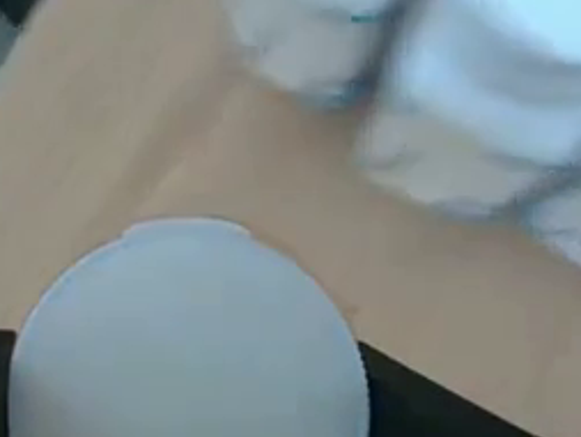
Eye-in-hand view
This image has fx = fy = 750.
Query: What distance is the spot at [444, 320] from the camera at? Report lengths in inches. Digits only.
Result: 7.5
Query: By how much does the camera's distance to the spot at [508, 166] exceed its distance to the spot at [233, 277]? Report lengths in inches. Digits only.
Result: 2.5
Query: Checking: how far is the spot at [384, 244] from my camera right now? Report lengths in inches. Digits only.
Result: 7.6
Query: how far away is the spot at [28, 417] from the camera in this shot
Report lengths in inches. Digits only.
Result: 3.5
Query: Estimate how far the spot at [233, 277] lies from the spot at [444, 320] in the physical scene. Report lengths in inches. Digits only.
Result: 4.3
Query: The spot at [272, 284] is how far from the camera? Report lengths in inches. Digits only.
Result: 3.6
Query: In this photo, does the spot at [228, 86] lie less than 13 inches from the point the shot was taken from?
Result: yes
